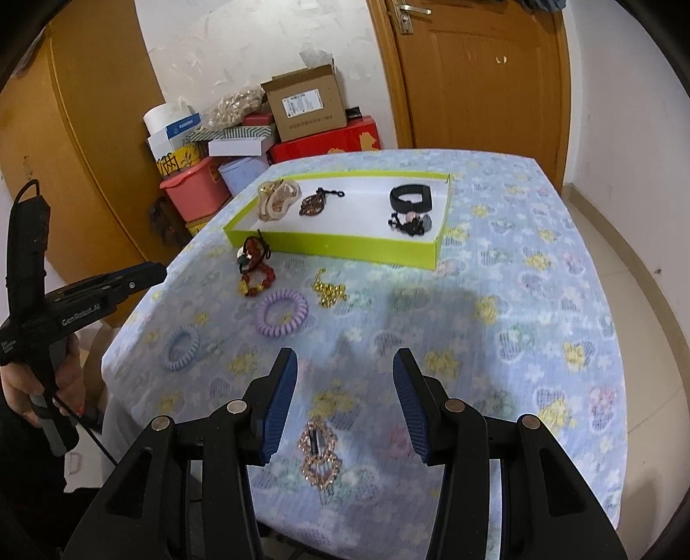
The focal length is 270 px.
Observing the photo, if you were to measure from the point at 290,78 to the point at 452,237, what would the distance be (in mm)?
803

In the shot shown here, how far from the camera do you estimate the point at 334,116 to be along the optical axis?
78.1 centimetres

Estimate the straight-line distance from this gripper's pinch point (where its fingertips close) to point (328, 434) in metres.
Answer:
0.07

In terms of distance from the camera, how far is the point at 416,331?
7.98 inches

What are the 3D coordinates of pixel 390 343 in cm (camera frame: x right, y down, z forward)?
(3.6, 4.2, 20.1)

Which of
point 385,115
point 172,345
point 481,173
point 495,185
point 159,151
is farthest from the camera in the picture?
point 385,115

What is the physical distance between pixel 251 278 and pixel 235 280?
0.083ft

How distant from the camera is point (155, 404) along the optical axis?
19.9 centimetres

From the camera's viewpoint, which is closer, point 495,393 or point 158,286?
point 495,393

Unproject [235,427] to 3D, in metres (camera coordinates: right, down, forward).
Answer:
(-0.032, 0.041, 0.066)

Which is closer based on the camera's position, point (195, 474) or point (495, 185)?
point (195, 474)

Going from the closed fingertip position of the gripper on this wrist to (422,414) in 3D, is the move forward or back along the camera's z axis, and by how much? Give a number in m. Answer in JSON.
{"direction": "back", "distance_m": 0.055}

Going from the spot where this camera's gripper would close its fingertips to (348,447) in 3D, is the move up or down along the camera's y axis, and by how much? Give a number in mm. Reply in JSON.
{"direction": "down", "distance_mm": 68}

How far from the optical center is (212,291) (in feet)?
0.97

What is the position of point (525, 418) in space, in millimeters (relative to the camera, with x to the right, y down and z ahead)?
(58, 41, 63)

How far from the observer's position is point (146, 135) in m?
0.70

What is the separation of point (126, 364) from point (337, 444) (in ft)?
0.94

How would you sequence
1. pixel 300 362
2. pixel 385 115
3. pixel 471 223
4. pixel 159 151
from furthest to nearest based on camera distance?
pixel 385 115 → pixel 159 151 → pixel 471 223 → pixel 300 362

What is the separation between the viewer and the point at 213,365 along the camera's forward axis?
221 millimetres

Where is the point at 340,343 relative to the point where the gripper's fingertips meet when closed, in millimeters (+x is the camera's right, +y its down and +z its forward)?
(-4, 7, 82)

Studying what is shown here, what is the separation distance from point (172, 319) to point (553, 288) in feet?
1.38

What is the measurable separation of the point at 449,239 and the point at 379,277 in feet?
0.30

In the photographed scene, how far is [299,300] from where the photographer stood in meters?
0.24

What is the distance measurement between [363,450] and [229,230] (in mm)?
305

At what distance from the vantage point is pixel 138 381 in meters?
0.22

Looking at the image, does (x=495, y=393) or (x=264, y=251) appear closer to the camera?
(x=495, y=393)

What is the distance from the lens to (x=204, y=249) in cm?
37.8
